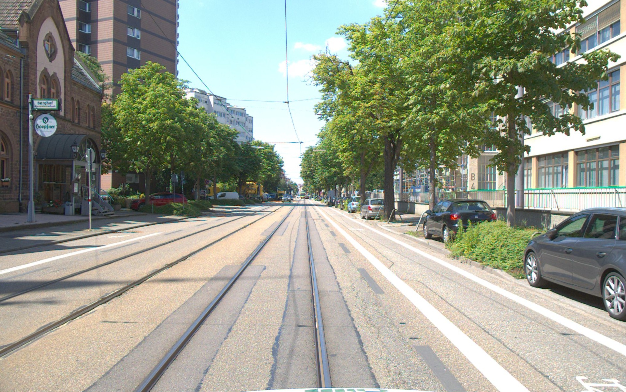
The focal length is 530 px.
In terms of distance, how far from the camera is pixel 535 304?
7933mm

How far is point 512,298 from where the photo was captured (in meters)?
8.24

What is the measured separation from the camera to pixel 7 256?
13356 mm

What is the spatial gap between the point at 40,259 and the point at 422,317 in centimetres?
971

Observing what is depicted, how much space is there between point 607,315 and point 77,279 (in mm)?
8532

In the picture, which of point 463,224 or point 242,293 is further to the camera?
point 463,224

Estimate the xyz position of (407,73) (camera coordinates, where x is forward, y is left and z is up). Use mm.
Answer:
(20854, -3520, 4476)

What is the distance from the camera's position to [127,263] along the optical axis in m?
11.5

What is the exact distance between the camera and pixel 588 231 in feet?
26.8

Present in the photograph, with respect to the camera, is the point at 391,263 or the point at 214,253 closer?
the point at 391,263

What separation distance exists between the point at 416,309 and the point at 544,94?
794 cm

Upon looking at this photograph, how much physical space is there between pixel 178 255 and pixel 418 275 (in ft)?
19.7

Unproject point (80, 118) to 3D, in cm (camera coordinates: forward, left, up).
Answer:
(3486, 1574, 471)

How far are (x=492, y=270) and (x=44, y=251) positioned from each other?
37.2ft

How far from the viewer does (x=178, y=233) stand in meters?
20.7

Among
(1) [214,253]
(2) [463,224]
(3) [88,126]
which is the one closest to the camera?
(1) [214,253]

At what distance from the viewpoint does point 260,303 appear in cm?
747

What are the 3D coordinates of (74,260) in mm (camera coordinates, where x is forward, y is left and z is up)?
(12079, 5584, -1471)

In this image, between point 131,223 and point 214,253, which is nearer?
point 214,253

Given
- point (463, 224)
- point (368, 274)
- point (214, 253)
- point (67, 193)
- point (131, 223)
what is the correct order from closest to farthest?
point (368, 274)
point (214, 253)
point (463, 224)
point (131, 223)
point (67, 193)

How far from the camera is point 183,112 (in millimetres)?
39814

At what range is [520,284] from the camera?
9.97 meters

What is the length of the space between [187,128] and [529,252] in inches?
1284
